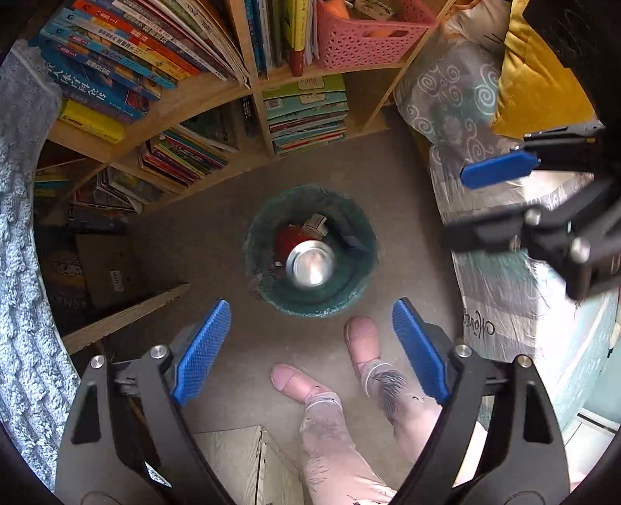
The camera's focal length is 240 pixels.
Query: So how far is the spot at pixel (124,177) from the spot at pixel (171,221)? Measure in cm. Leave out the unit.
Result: 25.9
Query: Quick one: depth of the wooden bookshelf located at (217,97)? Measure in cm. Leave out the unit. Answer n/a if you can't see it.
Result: 30.5
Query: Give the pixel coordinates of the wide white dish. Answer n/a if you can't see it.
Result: n/a
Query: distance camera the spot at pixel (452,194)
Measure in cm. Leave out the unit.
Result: 49.6
